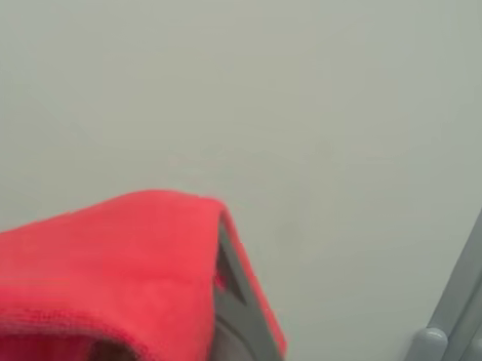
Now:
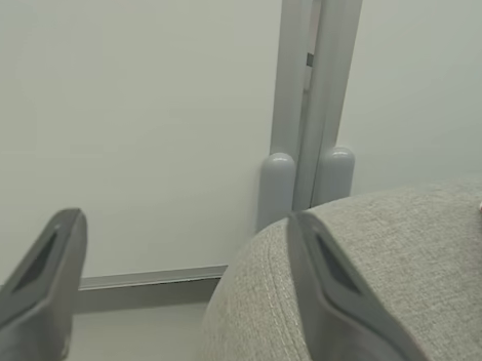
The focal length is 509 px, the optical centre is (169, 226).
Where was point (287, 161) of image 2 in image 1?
[441, 338]
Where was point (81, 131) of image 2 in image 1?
[279, 259]
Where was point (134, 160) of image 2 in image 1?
[312, 293]
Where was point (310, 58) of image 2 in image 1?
out of view
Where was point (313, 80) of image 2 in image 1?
out of view
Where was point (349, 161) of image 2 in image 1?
out of view
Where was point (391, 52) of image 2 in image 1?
out of view
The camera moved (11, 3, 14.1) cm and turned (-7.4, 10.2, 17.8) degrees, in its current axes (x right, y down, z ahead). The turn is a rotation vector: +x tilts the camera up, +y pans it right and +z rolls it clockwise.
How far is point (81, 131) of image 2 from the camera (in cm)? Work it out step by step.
Same point in image 1: (279, 259)
Lens distortion: small
With the camera's turn undone = (279, 259) rotated by (7.4, -10.2, -17.8) degrees = (183, 173)
Disparity in x = 183 - 81 = 102 px
Pixels from centre = 183 - 169 = 14 px
Depth = (focal length · move right - pixels from centre · move ahead) / disparity = (509 · 11 - 14 · 14.1) / 102 = (5599 - 197.4) / 102 = 5401.6 / 102 = 53.0 cm
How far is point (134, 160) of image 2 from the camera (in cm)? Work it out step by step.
Same point in image 1: (312, 293)
Lens distortion: small
With the camera's turn undone = (312, 293) rotated by (7.4, -10.2, -17.8) degrees = (222, 195)
Disparity in x = 222 - 134 = 88 px
Pixels from centre = 222 - 169 = 53 px
Depth = (focal length · move right - pixels from centre · move ahead) / disparity = (509 · 11 - 53 · 14.1) / 88 = (5599 - 747.3) / 88 = 4851.7 / 88 = 55.1 cm
